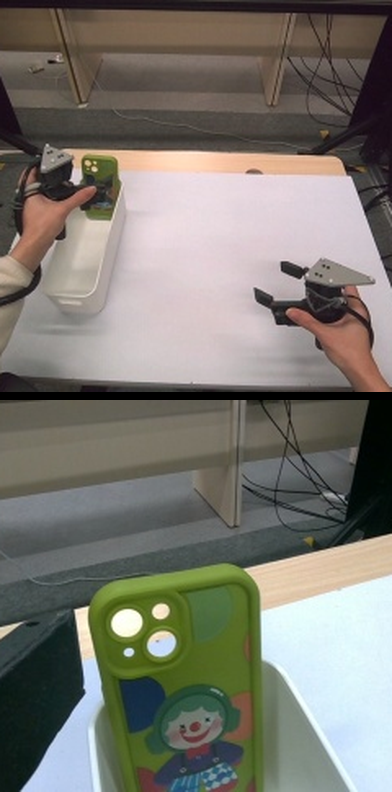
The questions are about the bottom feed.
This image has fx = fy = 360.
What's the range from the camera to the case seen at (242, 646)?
16.9 centimetres.
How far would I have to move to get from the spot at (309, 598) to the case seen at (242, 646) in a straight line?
22.3 centimetres.
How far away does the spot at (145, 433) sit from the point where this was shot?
144.5 centimetres.
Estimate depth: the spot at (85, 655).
33.1 centimetres.
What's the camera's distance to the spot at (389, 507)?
135.0 centimetres.
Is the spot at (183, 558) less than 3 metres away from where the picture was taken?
Yes.
